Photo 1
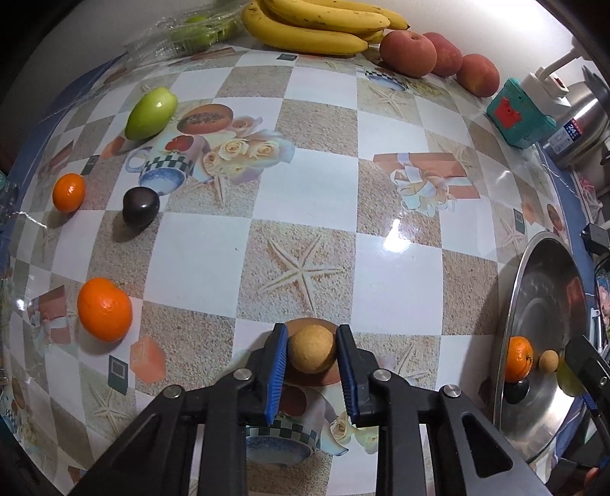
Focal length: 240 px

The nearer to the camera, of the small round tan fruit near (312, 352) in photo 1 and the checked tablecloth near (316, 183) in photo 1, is the small round tan fruit.
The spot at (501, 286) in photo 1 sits 152 millimeters from the camera.
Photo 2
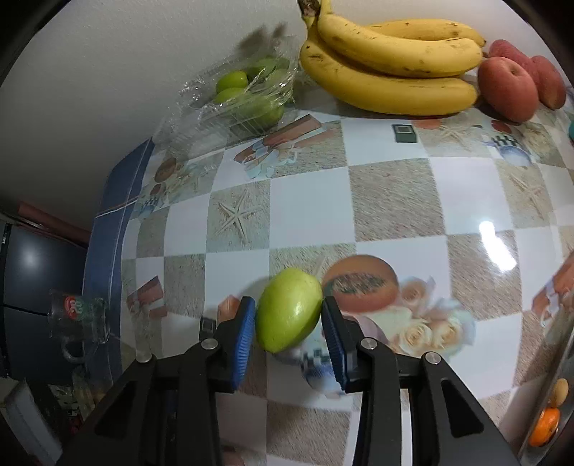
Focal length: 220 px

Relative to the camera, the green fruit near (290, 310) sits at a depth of 115 millimeters.
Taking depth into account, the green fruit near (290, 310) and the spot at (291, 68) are 196 millimeters apart.
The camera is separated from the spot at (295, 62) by 150 millimeters.
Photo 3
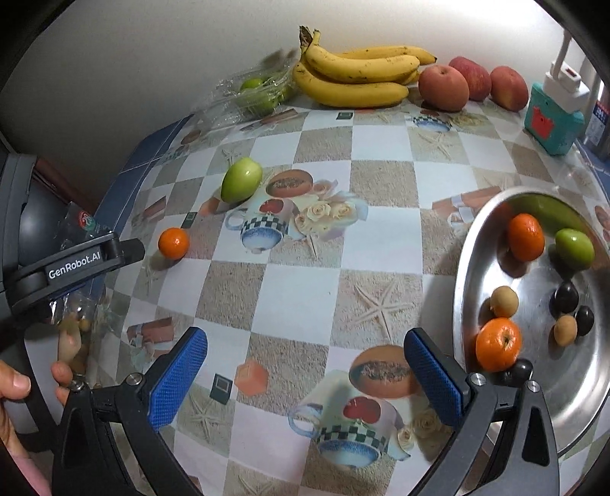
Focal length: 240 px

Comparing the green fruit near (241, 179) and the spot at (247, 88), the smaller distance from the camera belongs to the green fruit near (241, 179).
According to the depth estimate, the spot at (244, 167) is 227 millimeters from the camera.
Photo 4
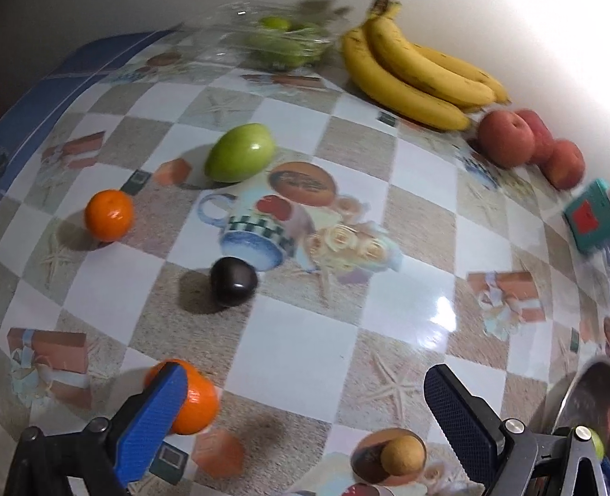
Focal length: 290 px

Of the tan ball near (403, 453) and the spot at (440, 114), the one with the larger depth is the spot at (440, 114).
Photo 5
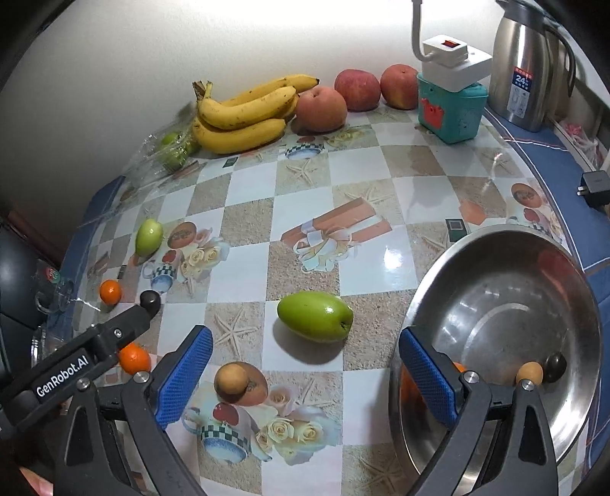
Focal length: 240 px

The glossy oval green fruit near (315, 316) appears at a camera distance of 157 millimeters.
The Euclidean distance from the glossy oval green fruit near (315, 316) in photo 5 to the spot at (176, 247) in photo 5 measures 217 millimeters.
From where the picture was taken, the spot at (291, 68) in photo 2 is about 149 millimeters away.
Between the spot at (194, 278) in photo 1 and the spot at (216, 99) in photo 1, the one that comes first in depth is the spot at (194, 278) in photo 1.
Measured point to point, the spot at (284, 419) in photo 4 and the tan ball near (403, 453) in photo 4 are 72 millimeters apart.
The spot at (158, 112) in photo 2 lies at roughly 304 millimeters from the camera.
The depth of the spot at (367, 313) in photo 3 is 168 millimeters.
